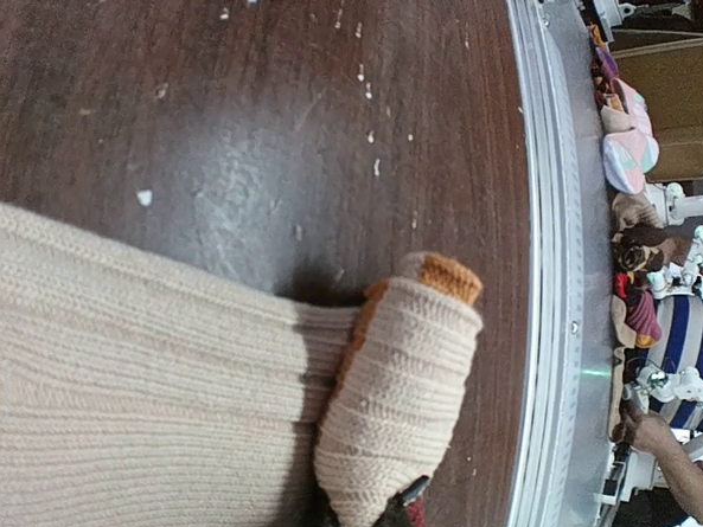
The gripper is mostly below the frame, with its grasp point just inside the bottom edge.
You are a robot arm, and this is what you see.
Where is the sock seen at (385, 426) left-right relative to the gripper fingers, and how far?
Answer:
right: 0.006 m
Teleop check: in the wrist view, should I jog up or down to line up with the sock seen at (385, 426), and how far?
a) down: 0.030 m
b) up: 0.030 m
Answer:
b
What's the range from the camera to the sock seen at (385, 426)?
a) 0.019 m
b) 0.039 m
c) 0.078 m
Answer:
c
